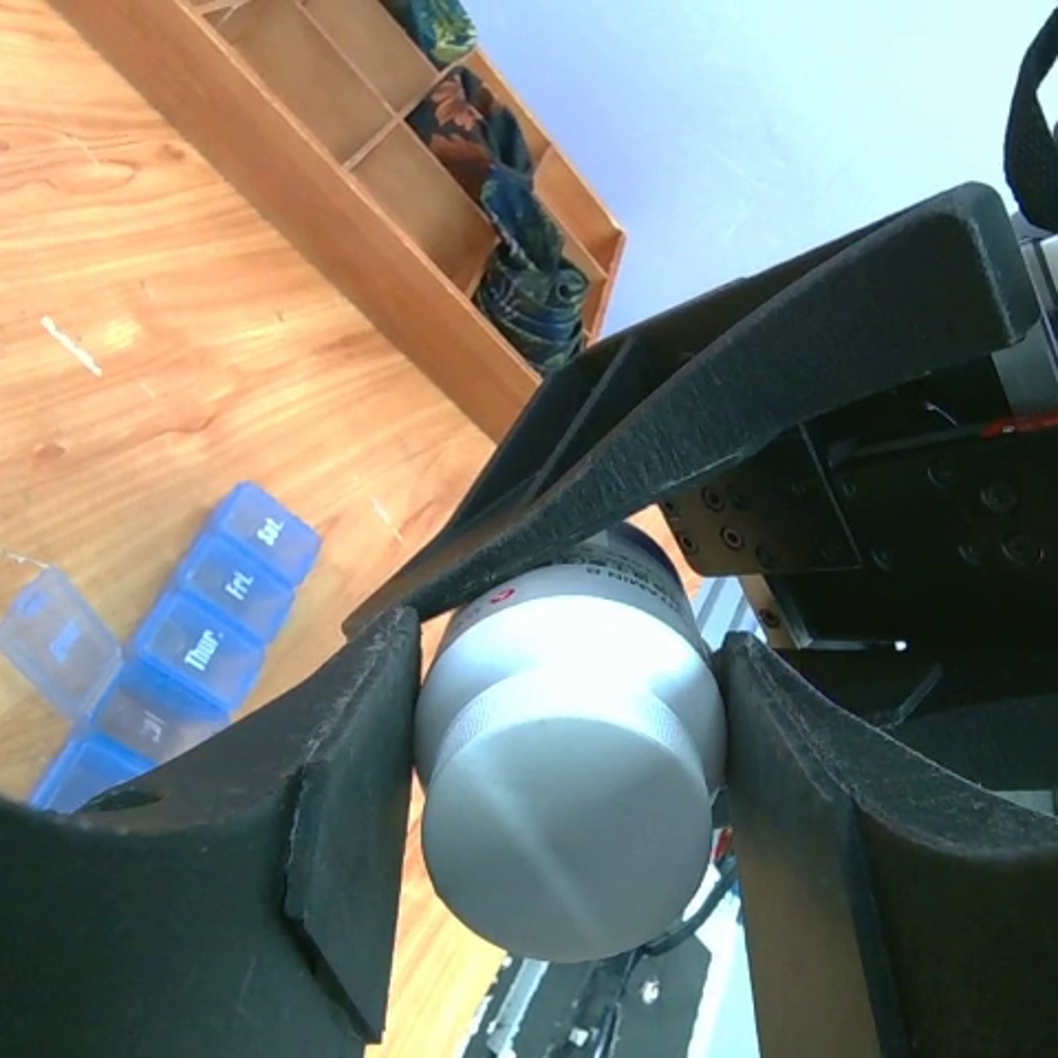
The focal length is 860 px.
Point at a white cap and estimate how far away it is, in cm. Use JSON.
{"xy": [565, 832], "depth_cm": 11.1}
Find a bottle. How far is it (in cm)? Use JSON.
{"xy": [569, 710], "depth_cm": 10.7}
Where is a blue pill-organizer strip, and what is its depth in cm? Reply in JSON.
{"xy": [144, 704], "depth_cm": 27.0}
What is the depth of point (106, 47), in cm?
38.5
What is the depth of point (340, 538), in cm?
38.2
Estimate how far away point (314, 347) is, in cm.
42.0
